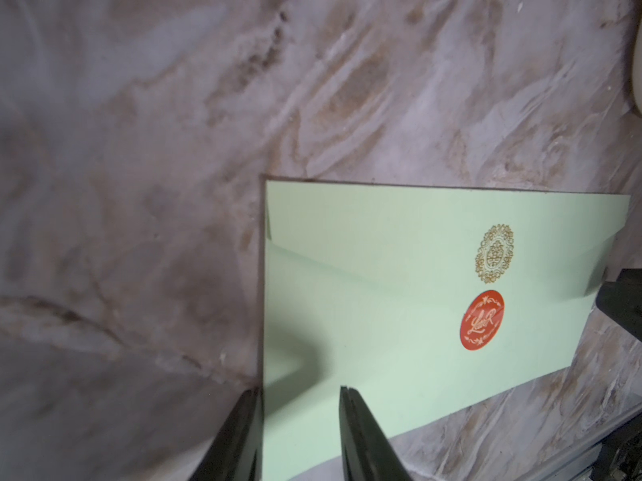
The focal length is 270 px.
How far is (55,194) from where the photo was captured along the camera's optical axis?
0.057 metres

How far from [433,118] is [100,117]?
100 mm

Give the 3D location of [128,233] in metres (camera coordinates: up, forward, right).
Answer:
(0.002, 0.065, -0.049)

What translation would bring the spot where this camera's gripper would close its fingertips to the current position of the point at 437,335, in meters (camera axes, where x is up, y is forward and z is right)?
(0.012, 0.035, 0.061)

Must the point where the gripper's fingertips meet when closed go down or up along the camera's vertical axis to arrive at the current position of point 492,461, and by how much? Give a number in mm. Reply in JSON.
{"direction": "down", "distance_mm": 87}

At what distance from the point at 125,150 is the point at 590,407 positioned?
14.28 inches

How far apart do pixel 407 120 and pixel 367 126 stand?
0.053ft

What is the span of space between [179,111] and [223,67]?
0.015m

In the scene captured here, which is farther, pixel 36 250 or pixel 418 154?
pixel 418 154

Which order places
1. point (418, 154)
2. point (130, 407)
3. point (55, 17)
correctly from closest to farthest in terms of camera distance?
point (55, 17)
point (130, 407)
point (418, 154)

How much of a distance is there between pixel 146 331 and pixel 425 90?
0.371 feet

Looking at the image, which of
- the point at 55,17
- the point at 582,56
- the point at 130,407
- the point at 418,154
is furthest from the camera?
the point at 582,56

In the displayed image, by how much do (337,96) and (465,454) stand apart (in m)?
0.203

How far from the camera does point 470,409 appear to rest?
0.158m

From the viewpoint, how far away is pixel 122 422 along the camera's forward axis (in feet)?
0.243

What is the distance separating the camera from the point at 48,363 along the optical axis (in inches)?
2.47

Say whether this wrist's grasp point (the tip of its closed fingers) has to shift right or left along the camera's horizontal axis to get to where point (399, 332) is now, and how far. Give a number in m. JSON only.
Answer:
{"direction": "right", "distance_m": 0.039}

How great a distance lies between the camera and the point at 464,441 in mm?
164

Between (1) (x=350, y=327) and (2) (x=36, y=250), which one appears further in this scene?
(1) (x=350, y=327)

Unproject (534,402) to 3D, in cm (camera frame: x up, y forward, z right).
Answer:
(-10.4, 19.3, 14.5)

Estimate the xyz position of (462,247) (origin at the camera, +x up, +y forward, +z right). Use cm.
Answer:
(-0.3, 12.2, 6.1)

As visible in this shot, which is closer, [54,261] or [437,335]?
[54,261]

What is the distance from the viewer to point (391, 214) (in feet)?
0.331

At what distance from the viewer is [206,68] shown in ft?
0.215

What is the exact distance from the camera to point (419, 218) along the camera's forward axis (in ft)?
0.352

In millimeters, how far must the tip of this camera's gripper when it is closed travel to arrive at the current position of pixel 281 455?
30

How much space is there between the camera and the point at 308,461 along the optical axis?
0.111 m
